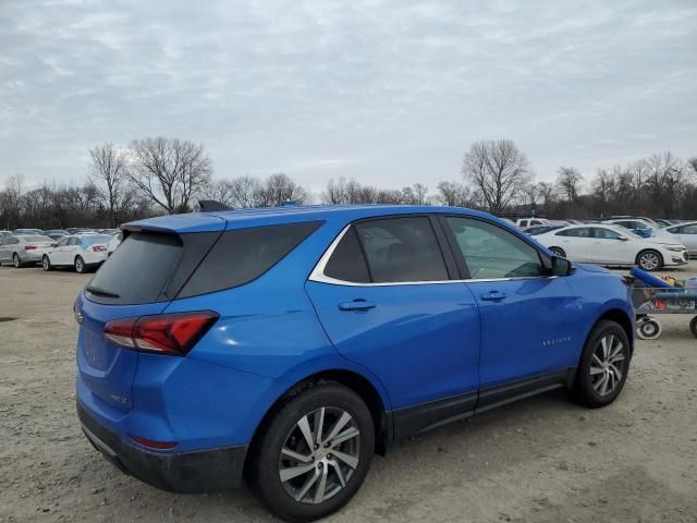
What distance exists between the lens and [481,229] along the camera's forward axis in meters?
4.02

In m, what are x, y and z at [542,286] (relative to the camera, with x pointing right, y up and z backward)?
(1.46, -0.18, -4.05)

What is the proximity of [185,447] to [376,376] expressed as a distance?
1079 millimetres

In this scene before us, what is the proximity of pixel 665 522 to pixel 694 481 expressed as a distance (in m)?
0.62

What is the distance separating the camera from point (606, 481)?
338cm

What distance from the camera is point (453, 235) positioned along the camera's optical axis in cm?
374

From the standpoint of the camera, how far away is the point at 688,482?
11.0ft

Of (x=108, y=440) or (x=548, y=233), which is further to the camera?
(x=548, y=233)

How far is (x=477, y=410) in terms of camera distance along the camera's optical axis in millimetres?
3629

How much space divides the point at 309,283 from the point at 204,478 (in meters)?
1.10

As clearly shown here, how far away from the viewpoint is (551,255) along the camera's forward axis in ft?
14.0

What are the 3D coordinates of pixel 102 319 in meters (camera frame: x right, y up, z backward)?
(-1.27, -0.30, -2.79)

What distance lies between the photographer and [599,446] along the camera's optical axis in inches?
153

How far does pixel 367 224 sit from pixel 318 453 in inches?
54.0

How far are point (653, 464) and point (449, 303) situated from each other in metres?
1.77

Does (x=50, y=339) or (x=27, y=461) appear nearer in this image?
(x=27, y=461)

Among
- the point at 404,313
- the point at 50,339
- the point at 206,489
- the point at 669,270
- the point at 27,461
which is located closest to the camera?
the point at 206,489

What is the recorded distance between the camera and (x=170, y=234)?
293 centimetres

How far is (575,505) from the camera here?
3117mm

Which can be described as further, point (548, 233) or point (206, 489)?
point (548, 233)

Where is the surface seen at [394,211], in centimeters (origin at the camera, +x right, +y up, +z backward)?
(31, 33, -357)

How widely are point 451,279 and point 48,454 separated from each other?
3.09 metres

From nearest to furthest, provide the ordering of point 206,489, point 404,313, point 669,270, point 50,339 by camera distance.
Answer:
1. point 206,489
2. point 404,313
3. point 50,339
4. point 669,270
